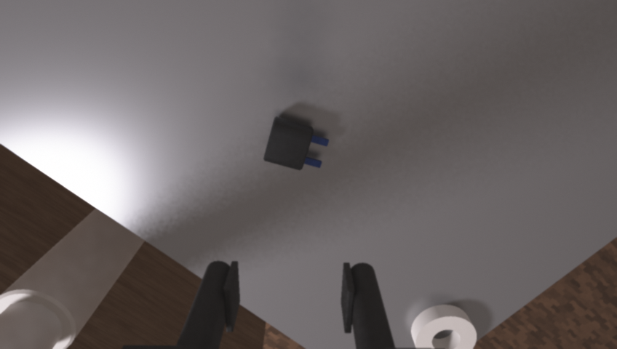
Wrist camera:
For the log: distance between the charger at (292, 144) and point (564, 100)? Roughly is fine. 26 centimeters
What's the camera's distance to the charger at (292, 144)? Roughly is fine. 34 centimeters
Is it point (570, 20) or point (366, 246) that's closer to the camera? Point (570, 20)
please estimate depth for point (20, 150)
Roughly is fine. 37 centimeters
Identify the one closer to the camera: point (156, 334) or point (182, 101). Point (182, 101)
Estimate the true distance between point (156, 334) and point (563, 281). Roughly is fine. 125 centimeters
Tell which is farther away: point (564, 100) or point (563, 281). Point (563, 281)
